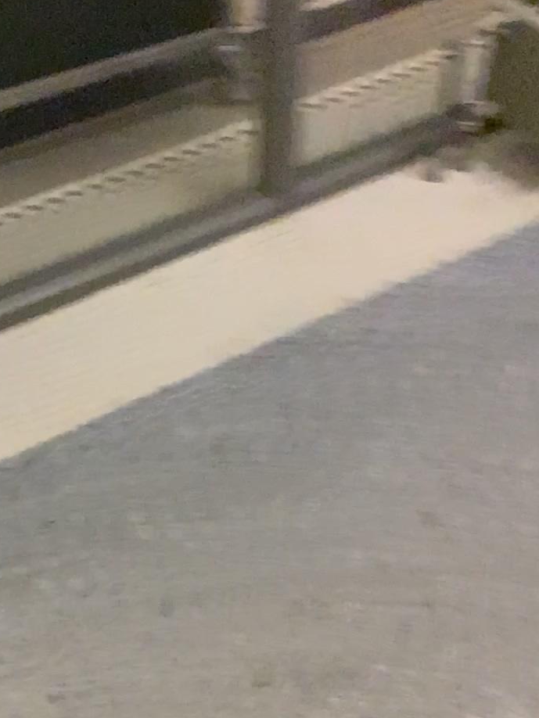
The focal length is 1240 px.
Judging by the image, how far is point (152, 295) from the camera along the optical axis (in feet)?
6.87

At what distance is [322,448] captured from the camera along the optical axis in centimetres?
183

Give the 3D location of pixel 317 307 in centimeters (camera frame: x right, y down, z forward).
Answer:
(8, -9, 208)

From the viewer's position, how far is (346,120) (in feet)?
8.26

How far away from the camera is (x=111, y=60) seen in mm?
2309

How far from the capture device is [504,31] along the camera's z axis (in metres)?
2.63

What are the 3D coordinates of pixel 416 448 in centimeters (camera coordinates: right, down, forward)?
(21, 13, 184)

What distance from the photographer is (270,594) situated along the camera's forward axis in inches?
64.5

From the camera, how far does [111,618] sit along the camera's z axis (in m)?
1.60

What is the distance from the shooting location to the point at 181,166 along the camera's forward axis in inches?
94.7

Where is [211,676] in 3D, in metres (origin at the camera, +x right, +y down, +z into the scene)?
(-0.07, 0.40, 1.54)

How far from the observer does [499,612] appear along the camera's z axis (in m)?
1.63
